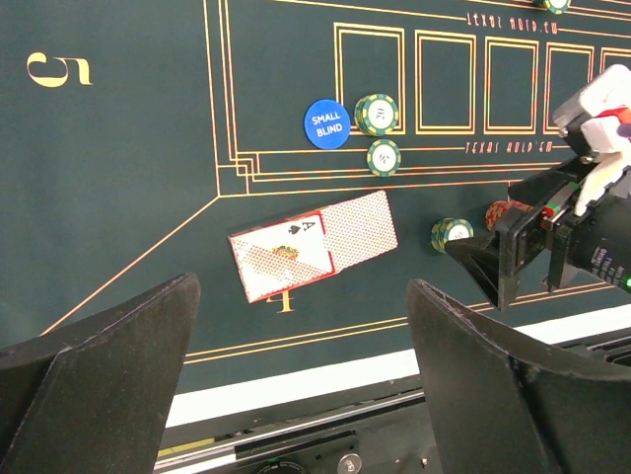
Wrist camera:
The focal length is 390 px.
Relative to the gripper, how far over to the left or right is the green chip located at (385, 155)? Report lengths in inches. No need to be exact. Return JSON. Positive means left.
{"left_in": -3}
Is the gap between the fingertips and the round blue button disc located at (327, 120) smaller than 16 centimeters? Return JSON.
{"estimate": false}
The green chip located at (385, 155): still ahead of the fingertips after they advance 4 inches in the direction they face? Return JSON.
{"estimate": true}
